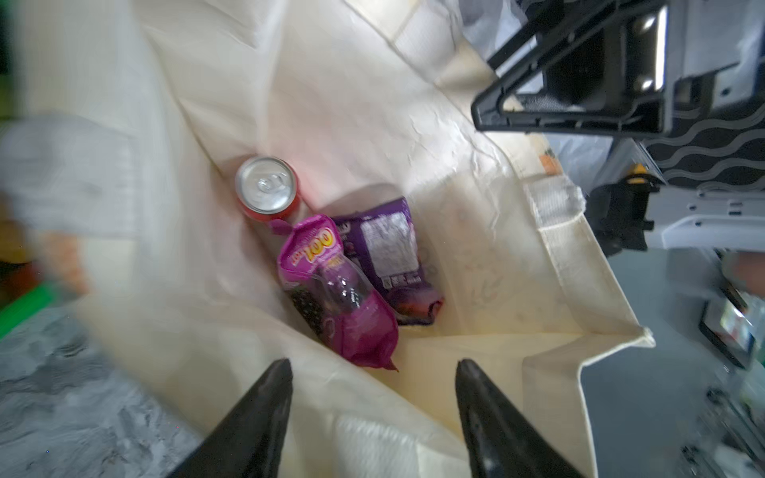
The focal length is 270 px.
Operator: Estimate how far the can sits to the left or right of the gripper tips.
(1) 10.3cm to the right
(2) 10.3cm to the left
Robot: (2) 10.3cm to the left
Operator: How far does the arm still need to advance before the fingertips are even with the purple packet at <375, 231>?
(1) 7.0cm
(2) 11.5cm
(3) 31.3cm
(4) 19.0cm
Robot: (4) 19.0cm
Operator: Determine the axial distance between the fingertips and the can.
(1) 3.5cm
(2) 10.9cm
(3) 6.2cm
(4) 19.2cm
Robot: (4) 19.2cm
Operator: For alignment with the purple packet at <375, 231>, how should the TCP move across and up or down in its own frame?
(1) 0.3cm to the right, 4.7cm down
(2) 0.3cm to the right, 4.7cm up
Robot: (1) 0.3cm to the right, 4.7cm down
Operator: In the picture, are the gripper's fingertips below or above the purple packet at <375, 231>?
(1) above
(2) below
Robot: (2) below
